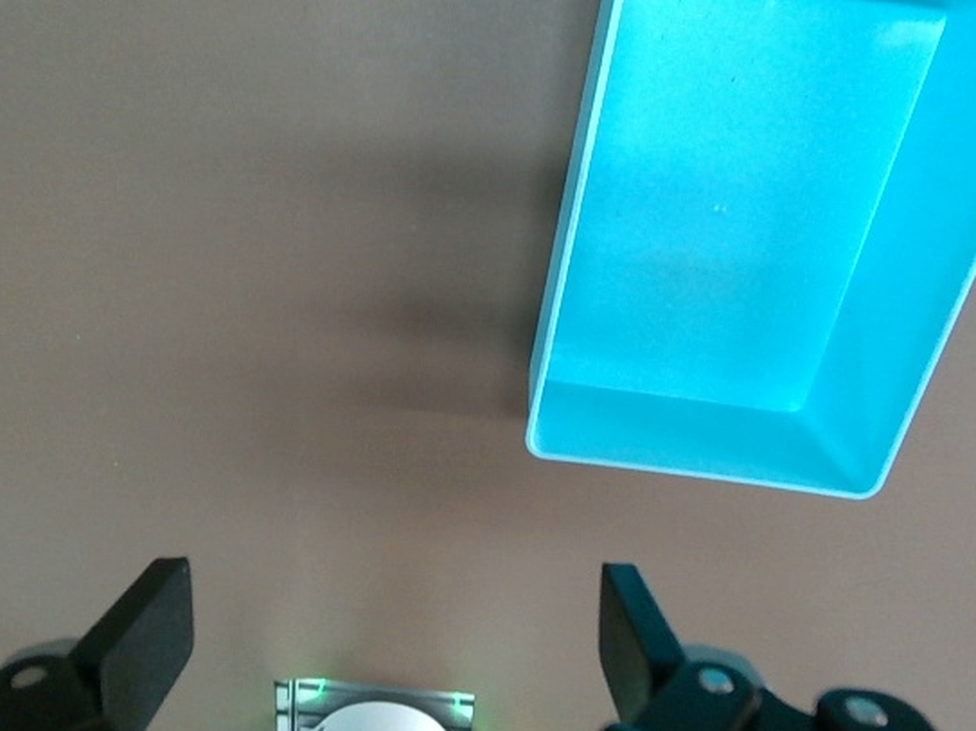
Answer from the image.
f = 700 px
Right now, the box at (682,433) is 0.38 m from the gripper tips.
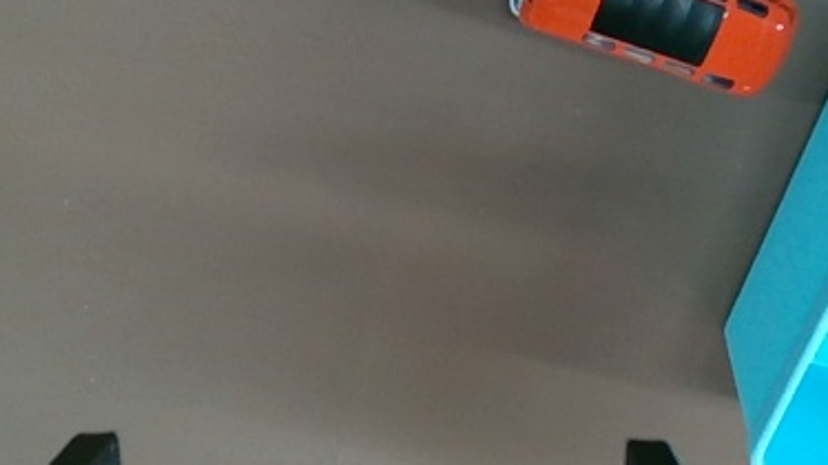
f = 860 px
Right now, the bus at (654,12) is 0.24 m from the gripper tips.
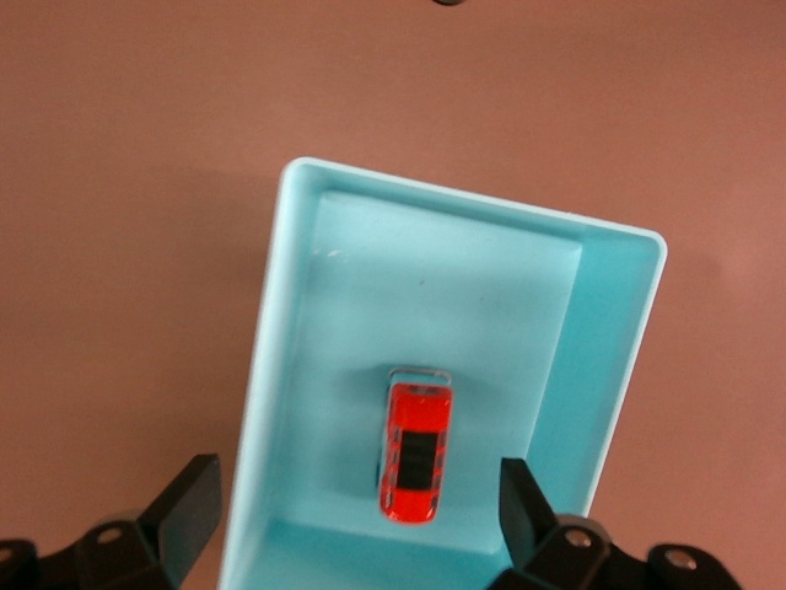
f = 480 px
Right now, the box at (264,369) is 0.18 m from the gripper tips.
